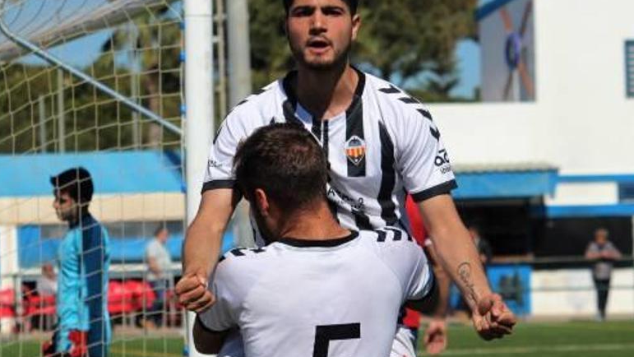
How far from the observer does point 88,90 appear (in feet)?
38.3

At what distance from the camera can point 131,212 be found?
1189cm

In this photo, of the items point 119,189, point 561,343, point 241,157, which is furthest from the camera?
point 561,343

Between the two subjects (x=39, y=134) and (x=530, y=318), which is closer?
(x=39, y=134)

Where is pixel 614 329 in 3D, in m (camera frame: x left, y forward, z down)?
(-4.48, 24.94, 2.27)

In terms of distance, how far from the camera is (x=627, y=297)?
3526cm

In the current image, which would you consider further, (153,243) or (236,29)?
(153,243)

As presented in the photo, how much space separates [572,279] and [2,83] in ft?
83.5

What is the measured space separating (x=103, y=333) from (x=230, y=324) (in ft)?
19.3

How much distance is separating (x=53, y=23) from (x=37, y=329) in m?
5.60

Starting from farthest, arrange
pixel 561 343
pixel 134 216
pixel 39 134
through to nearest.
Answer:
pixel 561 343, pixel 39 134, pixel 134 216

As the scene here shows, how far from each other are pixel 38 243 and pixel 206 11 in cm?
483

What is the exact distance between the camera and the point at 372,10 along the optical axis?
215 feet

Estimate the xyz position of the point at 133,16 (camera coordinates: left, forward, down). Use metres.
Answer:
(1.03, 9.36, -0.91)

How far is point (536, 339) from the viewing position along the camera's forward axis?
73.9 ft

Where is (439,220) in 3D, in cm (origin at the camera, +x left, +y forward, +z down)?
(-43, 583, 15)

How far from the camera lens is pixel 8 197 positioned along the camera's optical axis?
41.0 ft

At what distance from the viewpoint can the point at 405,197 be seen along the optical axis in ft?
19.8

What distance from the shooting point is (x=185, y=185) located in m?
8.55

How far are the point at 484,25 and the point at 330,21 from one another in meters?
38.6

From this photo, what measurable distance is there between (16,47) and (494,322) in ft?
16.7

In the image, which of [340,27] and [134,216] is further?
[134,216]

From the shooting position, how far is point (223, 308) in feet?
16.3
